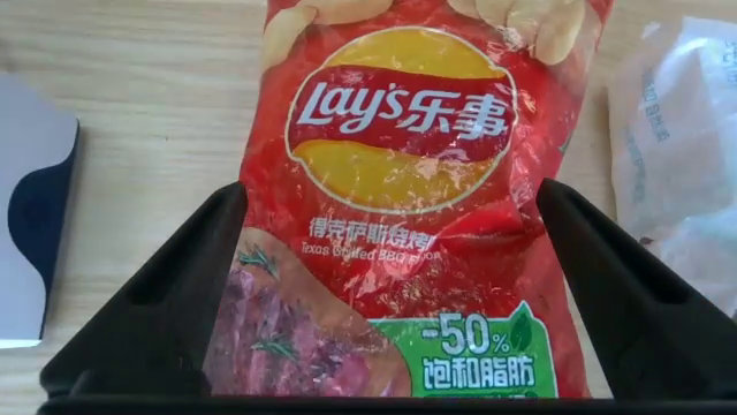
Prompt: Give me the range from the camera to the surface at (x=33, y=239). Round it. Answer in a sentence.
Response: Looking through the camera, the surface at (x=33, y=239) is about 6 inches away.

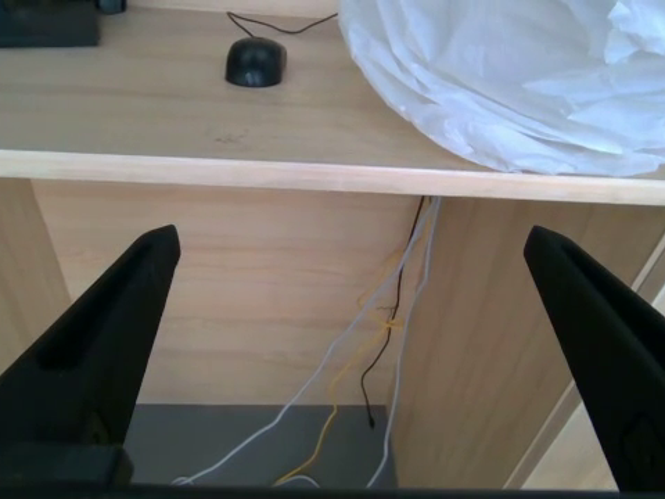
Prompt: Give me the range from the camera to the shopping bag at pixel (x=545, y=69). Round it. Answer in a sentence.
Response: Looking through the camera, the shopping bag at pixel (x=545, y=69) is about 10 inches away.

